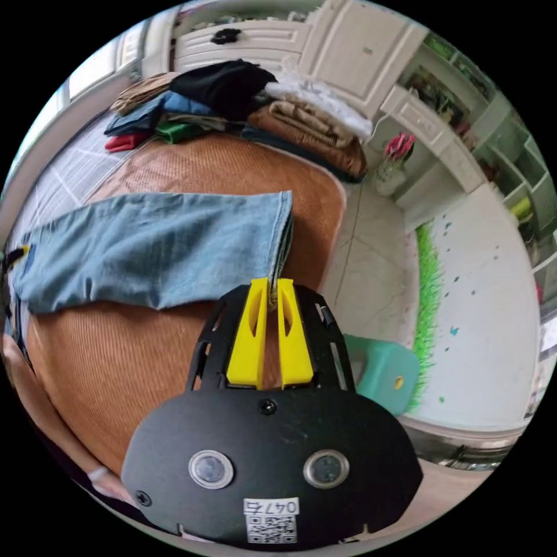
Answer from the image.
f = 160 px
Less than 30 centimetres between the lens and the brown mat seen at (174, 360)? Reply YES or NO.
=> YES
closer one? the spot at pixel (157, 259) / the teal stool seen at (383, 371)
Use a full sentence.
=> The spot at pixel (157, 259) and the teal stool seen at (383, 371) differ in depth, and the closer of them is the spot at pixel (157, 259).
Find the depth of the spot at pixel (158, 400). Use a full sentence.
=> The distance from the camera to the spot at pixel (158, 400) is 17.5 centimetres.
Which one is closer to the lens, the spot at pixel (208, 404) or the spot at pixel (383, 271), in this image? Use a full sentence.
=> Of the spot at pixel (208, 404) and the spot at pixel (383, 271), the shallower in depth is the spot at pixel (208, 404).
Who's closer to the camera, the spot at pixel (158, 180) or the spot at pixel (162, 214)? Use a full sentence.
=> Of the spot at pixel (158, 180) and the spot at pixel (162, 214), nearest the camera position is the spot at pixel (162, 214).
